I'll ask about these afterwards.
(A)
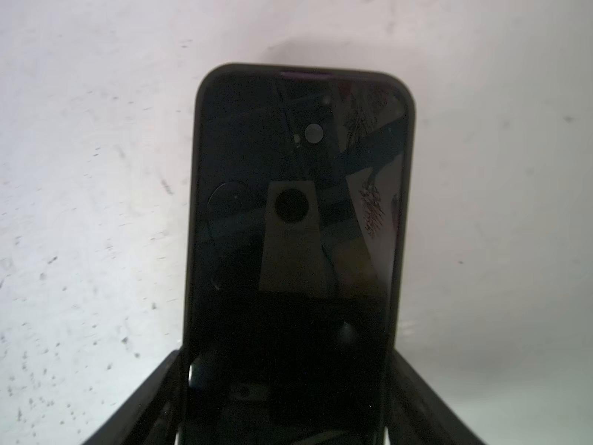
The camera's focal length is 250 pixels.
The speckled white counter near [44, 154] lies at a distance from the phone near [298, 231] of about 6 inches.
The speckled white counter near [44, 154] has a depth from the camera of 5 inches.
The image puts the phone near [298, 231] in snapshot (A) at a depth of 3 inches.
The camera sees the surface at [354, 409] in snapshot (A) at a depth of 3 inches.
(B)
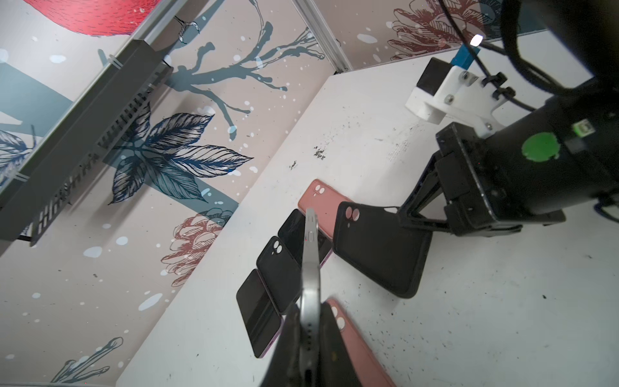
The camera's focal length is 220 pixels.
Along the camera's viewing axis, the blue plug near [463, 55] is 7 inches out.
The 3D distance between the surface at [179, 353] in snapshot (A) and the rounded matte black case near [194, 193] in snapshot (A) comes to 2 inches.
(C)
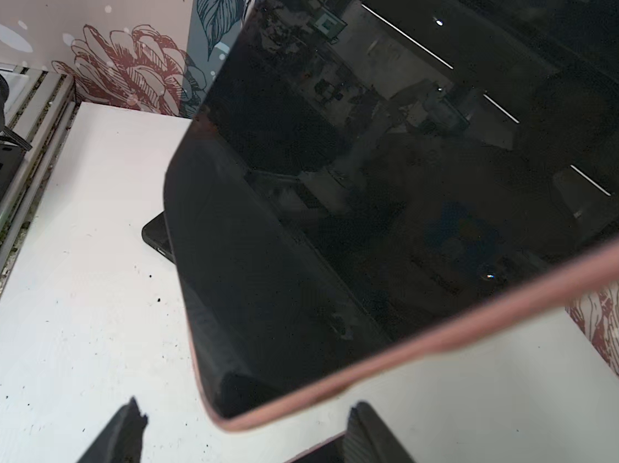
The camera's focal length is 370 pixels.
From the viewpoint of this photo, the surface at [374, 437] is 3 inches away.
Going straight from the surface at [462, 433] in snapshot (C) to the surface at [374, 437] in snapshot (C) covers 15 inches.
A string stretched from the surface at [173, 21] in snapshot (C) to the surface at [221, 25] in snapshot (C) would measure 3 inches.
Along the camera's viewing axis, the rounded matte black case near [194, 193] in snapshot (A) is 3 inches out.
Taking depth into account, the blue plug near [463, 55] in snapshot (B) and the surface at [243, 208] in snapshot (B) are 24 inches apart.
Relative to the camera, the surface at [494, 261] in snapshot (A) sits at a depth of 4 inches.
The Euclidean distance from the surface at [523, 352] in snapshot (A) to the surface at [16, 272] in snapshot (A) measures 10 inches.
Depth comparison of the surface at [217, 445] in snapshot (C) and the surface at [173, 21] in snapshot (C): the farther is the surface at [173, 21] in snapshot (C).
